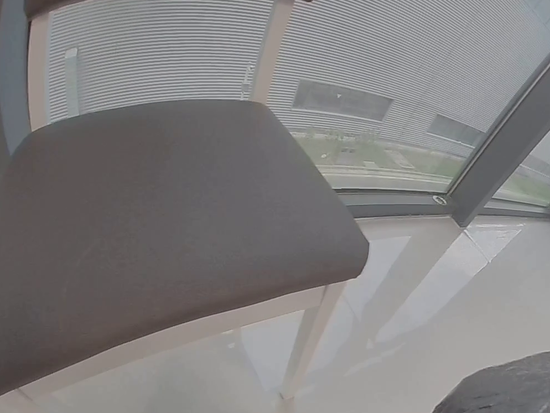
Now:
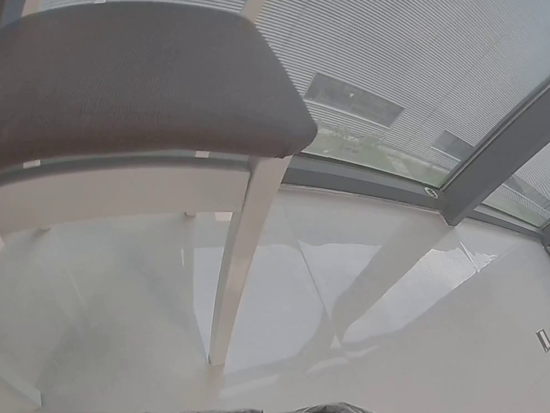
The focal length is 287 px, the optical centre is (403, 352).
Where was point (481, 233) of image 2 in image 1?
[492, 226]
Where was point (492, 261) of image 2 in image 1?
[505, 246]
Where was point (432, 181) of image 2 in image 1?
[437, 182]
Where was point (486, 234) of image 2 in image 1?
[496, 226]
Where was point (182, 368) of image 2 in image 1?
[260, 406]
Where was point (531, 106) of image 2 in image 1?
[522, 102]
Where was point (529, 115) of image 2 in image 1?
[521, 111]
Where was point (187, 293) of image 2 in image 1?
[249, 341]
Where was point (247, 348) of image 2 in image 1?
[309, 379]
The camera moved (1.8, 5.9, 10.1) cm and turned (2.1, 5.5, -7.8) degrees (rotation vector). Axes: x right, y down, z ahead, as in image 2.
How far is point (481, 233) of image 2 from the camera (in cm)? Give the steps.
Same point in image 1: (492, 226)
Lens distortion: too large to triangulate
Depth by eye ≈ 142.2 cm
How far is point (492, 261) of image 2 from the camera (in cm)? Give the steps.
Same point in image 1: (505, 246)
Lens distortion: too large to triangulate
Depth by eye ≈ 135.8 cm
